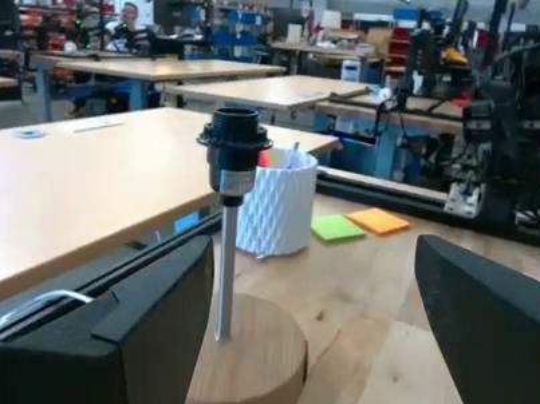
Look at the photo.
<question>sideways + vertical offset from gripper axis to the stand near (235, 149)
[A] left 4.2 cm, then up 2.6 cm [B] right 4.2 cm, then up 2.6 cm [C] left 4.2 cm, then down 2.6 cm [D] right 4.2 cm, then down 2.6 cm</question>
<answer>C</answer>
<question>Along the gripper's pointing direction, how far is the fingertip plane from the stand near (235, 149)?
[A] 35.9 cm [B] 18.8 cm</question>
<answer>B</answer>
